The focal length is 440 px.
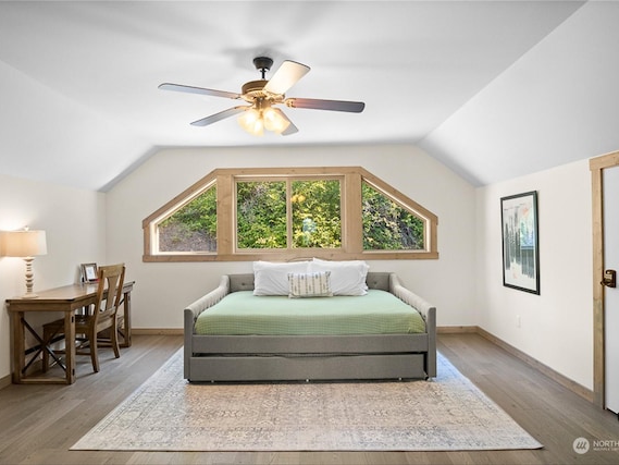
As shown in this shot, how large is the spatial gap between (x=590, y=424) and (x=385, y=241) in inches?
128

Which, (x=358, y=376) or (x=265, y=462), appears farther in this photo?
(x=358, y=376)

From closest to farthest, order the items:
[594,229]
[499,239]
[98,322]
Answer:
[594,229] → [98,322] → [499,239]

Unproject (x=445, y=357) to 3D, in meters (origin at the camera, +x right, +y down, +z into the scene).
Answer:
(1.41, 1.30, 4.54)

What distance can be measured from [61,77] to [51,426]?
2.47 m

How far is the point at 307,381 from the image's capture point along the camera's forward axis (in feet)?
12.6

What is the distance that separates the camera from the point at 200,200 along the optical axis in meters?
5.87

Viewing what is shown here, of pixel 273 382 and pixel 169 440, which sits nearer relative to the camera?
pixel 169 440

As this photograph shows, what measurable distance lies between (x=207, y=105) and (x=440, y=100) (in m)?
2.07

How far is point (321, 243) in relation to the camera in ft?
19.2

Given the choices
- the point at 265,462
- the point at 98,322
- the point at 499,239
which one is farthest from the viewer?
the point at 499,239

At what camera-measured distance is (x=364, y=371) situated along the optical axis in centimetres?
380

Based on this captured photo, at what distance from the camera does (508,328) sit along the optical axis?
4.80 meters

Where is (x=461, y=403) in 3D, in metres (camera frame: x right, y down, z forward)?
(1.15, 1.29, 3.31)

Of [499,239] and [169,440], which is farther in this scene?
[499,239]

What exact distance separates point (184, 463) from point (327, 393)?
136 centimetres

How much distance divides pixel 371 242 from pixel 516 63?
3.14 metres

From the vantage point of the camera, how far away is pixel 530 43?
2705 millimetres

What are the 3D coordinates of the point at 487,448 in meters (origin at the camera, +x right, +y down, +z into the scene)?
(1.07, 1.29, 2.63)

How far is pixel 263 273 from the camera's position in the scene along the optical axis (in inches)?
203

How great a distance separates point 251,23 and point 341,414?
262 cm

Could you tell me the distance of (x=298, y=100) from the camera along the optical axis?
2880mm

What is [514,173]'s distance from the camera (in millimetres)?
4554
